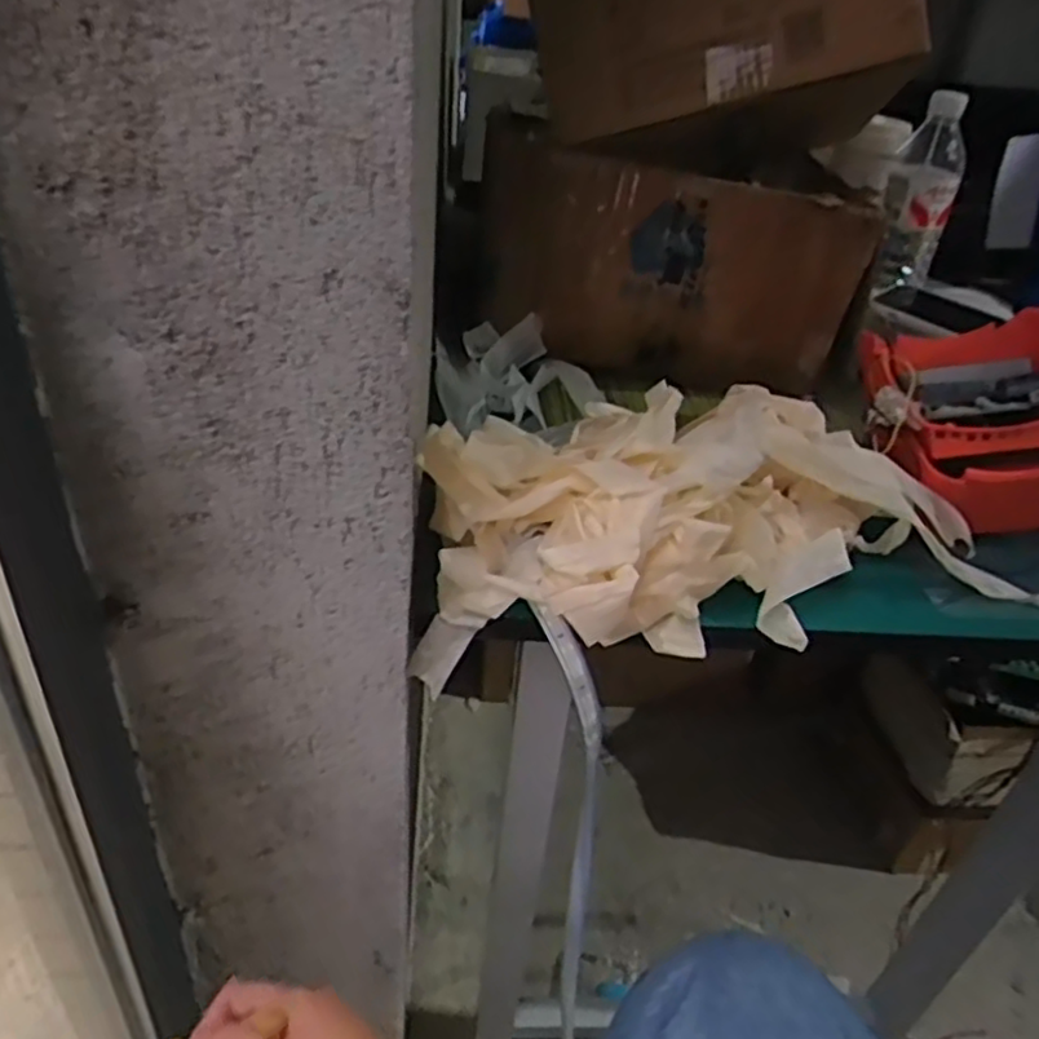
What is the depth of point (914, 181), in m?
0.83
